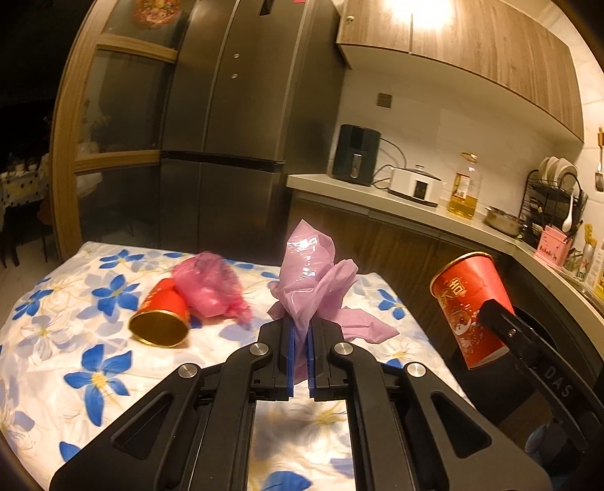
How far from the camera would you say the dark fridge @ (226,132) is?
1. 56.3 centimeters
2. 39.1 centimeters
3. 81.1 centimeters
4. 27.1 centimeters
3
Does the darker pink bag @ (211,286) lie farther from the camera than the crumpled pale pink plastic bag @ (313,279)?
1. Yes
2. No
1
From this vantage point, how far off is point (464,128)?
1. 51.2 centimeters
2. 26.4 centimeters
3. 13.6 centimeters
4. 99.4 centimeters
4
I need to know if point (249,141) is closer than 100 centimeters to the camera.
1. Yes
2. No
1
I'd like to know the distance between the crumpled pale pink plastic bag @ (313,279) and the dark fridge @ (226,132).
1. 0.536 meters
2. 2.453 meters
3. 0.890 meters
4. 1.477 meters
3
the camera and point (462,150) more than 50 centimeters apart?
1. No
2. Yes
2
